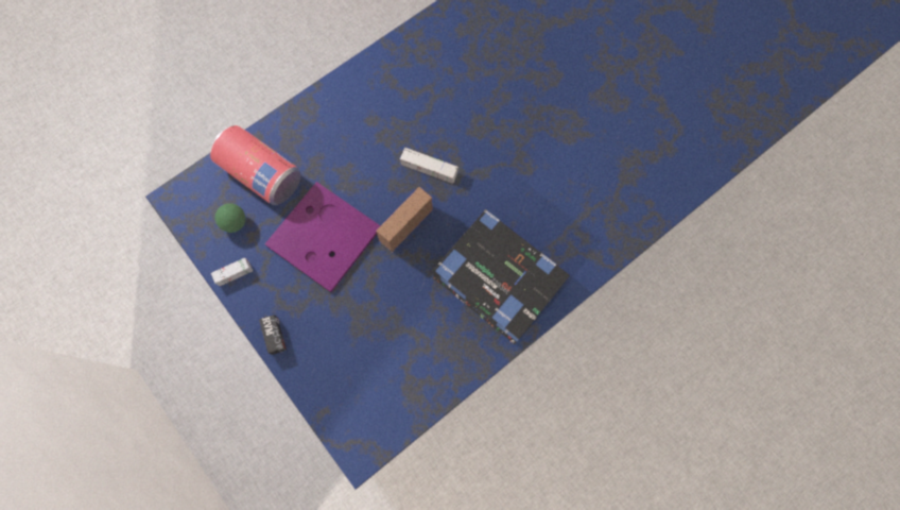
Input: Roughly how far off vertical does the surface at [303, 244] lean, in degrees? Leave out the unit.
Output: 90
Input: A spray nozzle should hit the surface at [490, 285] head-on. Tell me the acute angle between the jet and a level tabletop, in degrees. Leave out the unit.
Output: 90
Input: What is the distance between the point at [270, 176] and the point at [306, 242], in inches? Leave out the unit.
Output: 4
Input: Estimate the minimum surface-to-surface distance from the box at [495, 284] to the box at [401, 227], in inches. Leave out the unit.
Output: 3
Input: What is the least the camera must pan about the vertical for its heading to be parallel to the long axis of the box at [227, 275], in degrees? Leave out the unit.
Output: 61
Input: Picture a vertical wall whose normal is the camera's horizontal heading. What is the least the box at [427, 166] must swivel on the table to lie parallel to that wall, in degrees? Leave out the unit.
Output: 21
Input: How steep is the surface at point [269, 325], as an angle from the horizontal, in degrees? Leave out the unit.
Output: 0
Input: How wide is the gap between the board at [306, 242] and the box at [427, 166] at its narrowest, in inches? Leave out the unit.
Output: 4
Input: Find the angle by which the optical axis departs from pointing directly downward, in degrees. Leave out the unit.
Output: 16
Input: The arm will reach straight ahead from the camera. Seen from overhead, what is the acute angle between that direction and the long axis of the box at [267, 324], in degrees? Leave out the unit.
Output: 22
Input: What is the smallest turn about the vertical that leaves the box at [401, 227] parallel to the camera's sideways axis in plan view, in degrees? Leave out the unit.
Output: 48
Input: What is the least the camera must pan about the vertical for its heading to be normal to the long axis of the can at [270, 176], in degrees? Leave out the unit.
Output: 36
